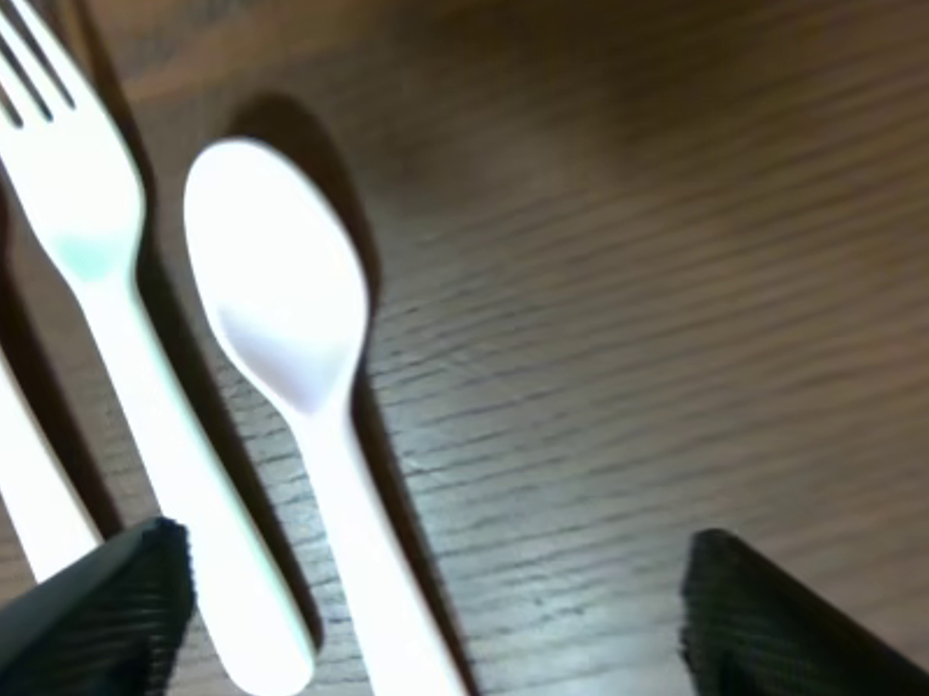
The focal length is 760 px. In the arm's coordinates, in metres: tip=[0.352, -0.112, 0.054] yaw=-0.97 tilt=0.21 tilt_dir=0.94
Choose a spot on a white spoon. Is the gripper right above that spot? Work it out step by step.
White spoon: pixel (278, 271)
Spot straight below the gripper: (456, 399)
Error right in the image ~ -0.036 m
Error up in the image ~ 0.027 m
Image right, in the arm's axes = (cos(yaw), sin(yaw)) = (cos(-0.97), sin(-0.97)) = (0.565, -0.825)
Image up, in the arm's axes = (-sin(yaw), cos(yaw)) = (0.825, 0.565)
Move = error right * image right + error up * image up = -0.036 * (0.565, -0.825) + 0.027 * (0.825, 0.565) = (0.002, 0.045) m
Target = tip + move = (0.352, -0.112) + (0.002, 0.045) = (0.354, -0.067) m
Length of the move = sqrt(0.002**2 + 0.045**2) = 0.045 m
Lined up (within 0.02 m)? 0.045 >= 0.02, so no
